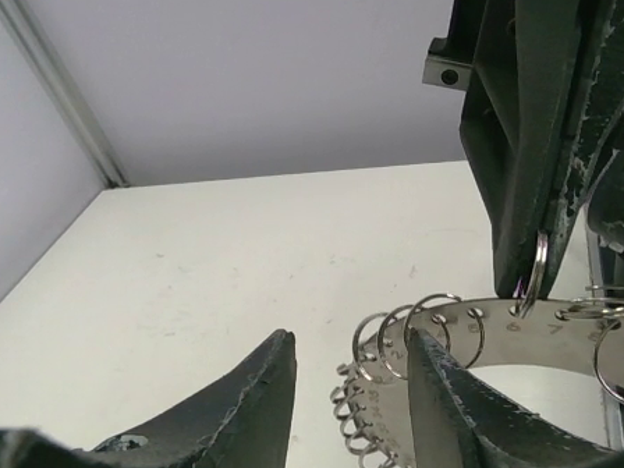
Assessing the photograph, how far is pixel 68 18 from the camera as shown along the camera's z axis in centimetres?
78.9

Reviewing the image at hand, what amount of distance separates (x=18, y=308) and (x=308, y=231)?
37.4 cm

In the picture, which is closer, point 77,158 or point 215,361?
point 215,361

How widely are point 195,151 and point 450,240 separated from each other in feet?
1.521

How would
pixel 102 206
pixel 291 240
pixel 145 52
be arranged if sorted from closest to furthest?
pixel 291 240 → pixel 145 52 → pixel 102 206

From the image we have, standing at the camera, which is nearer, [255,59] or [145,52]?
[255,59]

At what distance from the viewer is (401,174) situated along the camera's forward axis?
69.1cm

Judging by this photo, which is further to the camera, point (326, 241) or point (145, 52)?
point (145, 52)

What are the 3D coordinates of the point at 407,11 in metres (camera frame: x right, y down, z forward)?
(0.111, -0.256, 0.642)

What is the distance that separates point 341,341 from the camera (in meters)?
0.502

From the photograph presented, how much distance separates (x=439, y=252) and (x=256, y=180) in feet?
1.047

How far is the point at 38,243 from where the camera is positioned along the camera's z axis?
802mm

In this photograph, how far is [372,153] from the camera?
2.539 feet

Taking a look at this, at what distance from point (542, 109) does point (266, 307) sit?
18.07 inches

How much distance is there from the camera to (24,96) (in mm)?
813

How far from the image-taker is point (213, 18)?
721 millimetres

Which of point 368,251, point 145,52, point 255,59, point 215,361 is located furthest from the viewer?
point 145,52

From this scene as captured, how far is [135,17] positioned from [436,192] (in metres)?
0.459

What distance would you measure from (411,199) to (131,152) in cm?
50.1

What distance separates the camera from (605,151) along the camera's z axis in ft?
0.576

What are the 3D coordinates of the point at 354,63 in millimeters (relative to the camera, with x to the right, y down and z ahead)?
(55, -213, 700)

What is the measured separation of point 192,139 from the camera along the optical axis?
2.821ft

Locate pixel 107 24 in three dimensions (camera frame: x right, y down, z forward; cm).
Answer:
(-27.3, -28.1, 77.5)
